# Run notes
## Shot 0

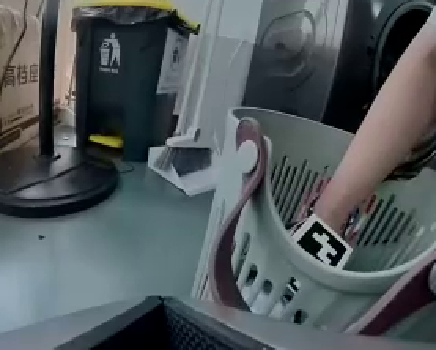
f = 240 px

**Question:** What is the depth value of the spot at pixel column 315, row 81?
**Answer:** 19.8 in.

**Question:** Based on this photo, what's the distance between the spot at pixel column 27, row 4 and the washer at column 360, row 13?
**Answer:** 40.5 in.

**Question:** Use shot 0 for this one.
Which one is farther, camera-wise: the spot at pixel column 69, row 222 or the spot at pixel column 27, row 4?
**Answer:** The spot at pixel column 27, row 4.

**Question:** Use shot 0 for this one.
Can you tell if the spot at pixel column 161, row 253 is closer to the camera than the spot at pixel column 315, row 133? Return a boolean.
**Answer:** False

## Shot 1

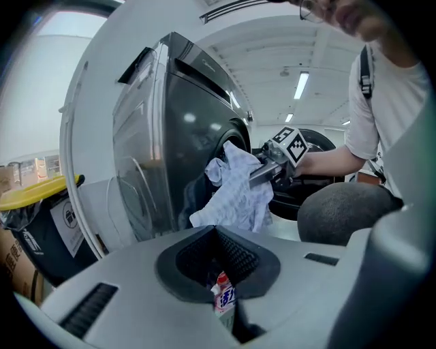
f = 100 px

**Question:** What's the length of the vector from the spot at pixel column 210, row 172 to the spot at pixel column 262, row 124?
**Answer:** 243.2 in.

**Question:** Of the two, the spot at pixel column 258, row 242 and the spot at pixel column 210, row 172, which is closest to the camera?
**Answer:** The spot at pixel column 258, row 242.

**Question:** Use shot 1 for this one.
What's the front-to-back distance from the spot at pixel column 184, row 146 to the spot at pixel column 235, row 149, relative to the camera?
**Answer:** 3.6 in.

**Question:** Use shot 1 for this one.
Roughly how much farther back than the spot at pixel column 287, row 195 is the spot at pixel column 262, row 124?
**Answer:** 181.6 in.

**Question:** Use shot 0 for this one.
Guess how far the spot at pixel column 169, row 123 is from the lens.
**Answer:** 35.1 in.

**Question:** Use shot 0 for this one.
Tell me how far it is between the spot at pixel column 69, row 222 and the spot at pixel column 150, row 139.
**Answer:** 17.3 in.

